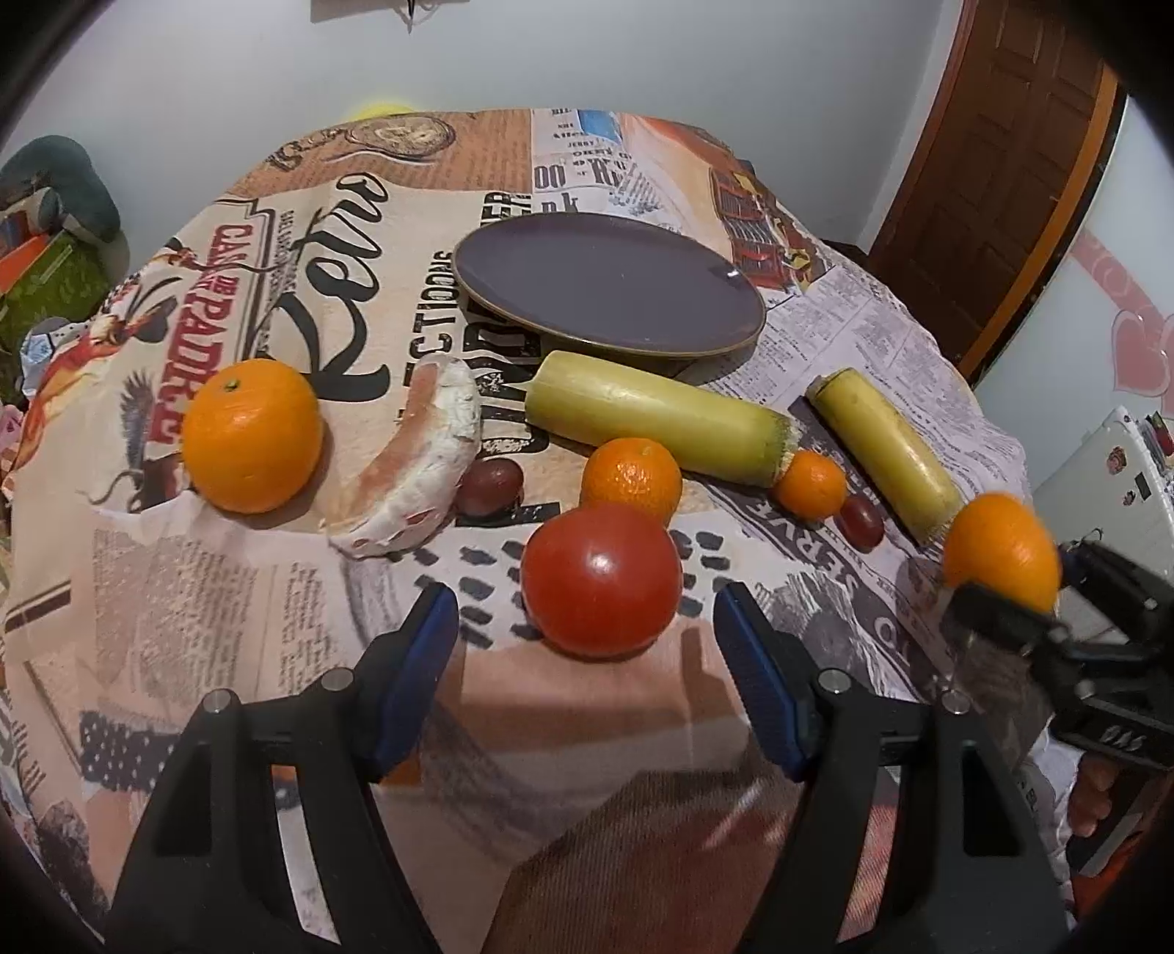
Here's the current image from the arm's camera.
Question: In standard image coordinates, where y grows downward, which of the big orange at column 254, row 422 or the red tomato at column 601, row 568 has the smaller y value?
Answer: The big orange

Question: Suppose the big orange at column 254, row 422 leans over sideways onto the red tomato at column 601, row 568. Which side of the big orange at column 254, row 422 should be propped, left or right, camera's view?
Answer: Right

